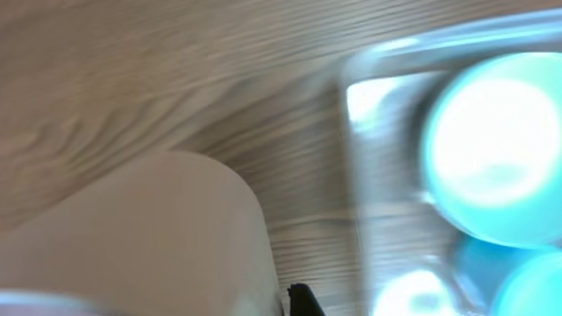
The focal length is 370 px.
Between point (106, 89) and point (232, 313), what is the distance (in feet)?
0.916

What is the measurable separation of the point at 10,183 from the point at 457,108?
14.45 inches

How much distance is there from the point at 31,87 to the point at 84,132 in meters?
0.056

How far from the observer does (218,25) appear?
290 mm

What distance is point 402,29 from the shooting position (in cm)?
28.2

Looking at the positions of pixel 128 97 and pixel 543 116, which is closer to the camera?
pixel 543 116

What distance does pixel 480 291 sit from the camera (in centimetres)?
26.2

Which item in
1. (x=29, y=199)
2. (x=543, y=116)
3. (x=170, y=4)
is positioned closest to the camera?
(x=543, y=116)

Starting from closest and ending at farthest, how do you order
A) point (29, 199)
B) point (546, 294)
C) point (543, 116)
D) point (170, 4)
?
point (546, 294)
point (543, 116)
point (170, 4)
point (29, 199)

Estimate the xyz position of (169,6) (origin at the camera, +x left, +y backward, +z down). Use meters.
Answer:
(0.086, -0.290, -0.117)

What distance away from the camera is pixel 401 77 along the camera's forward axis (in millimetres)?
285

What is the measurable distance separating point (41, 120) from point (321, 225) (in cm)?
24.7

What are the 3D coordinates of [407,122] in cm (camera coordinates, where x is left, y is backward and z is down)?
(-9.8, -28.9, -2.8)

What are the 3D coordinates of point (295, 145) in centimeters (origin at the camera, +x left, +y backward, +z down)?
(-1.2, -29.9, -1.0)

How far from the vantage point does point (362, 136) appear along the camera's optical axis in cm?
29.4

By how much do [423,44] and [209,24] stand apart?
164 mm

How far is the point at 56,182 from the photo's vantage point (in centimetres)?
31.4

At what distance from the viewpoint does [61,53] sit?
11.81 inches

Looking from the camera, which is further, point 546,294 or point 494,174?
point 494,174

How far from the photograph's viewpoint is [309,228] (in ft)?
1.007

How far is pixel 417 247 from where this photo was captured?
0.303m

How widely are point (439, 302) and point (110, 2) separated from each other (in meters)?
0.360

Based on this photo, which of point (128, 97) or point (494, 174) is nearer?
point (494, 174)
